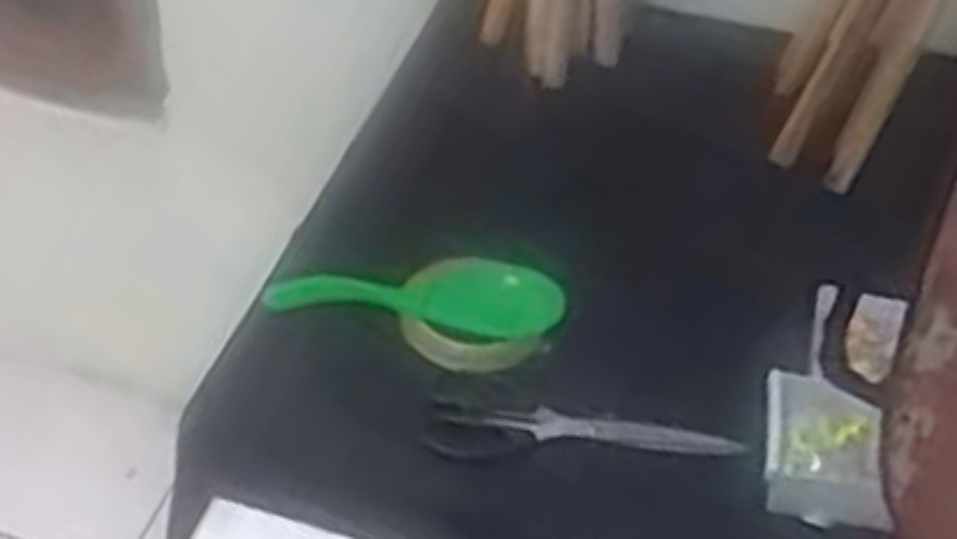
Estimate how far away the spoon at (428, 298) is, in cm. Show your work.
Edges: (268, 285), (557, 326)
Real size across the line of sight ≈ 19.2 cm
Size in pixels = √((557 - 268)² + (326 - 285)²) = 292 px
Focal length ≈ 1440 px
Distance = focal length · real size / size in pixels = 1440 · 19.2 / 292 = 94.7 cm
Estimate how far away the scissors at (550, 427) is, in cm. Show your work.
Edges: (429, 427), (746, 453)
Real size across the line of sight ≈ 19.7 cm
Size in pixels = √((746 - 429)² + (453 - 427)²) = 318 px
Distance = focal length · real size / size in pixels = 1440 · 19.7 / 318 = 89.2 cm
